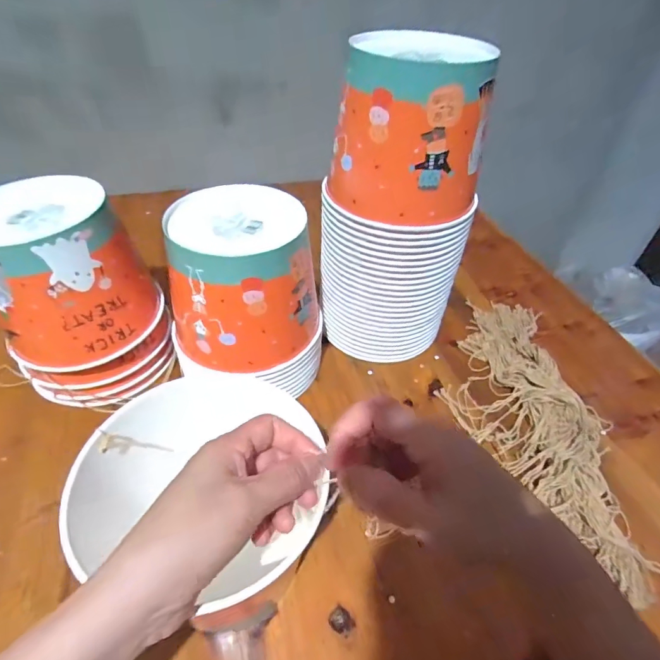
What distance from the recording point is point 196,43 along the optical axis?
0.671 m

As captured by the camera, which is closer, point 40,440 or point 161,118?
point 40,440

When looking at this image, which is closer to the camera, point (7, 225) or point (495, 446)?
point (7, 225)

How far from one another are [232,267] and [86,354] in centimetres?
18.8

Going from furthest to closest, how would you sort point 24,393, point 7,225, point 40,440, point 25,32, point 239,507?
1. point 25,32
2. point 24,393
3. point 40,440
4. point 7,225
5. point 239,507

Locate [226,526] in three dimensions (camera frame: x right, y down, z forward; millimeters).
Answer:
(-50, 94, 199)

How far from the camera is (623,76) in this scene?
100.1cm

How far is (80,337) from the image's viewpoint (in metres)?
0.402

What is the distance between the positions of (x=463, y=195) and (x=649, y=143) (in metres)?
0.943

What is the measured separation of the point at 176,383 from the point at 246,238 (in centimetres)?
14.2

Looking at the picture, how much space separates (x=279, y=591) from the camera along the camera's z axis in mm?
344

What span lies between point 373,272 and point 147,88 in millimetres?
538

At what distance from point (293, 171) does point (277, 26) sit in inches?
8.70

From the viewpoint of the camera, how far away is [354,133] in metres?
0.384

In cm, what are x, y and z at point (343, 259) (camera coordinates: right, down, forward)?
(1.6, -8.4, 49.8)

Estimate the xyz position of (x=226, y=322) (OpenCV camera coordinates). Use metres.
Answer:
(-0.096, -0.007, 0.382)

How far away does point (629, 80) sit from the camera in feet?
3.268

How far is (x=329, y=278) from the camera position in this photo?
512mm

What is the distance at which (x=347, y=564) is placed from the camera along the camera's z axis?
0.359 metres

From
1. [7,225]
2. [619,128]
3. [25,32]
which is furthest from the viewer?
[619,128]

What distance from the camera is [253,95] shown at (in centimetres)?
72.0

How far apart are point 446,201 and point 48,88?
0.676 metres

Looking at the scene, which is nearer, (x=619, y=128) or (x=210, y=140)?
(x=210, y=140)
